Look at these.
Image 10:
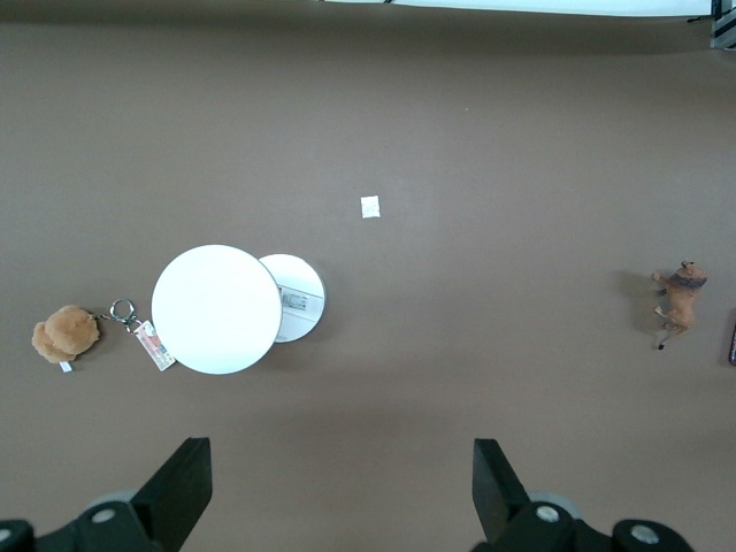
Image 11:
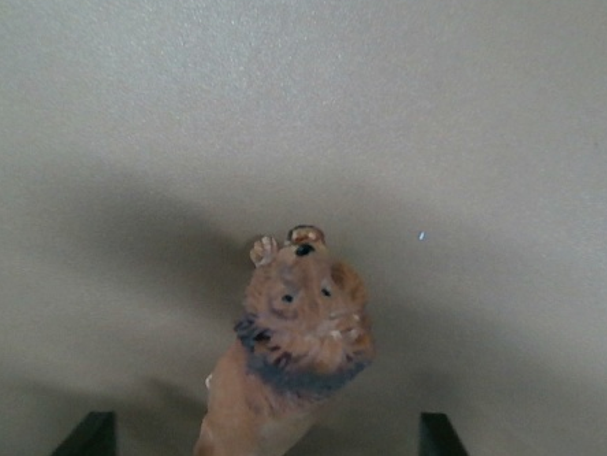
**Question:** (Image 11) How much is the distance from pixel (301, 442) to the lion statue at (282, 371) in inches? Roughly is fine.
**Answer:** 3 inches

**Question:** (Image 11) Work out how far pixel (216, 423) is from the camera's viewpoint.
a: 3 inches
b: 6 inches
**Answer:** b

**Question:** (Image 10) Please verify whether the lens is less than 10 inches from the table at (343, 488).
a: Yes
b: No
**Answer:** b

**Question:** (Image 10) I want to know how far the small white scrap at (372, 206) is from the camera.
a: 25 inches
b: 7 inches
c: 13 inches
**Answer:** a

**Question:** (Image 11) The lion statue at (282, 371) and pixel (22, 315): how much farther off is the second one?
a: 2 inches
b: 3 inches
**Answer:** a

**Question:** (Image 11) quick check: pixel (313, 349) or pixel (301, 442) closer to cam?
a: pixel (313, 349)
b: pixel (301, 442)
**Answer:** a

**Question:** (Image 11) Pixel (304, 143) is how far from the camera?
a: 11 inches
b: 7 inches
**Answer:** b

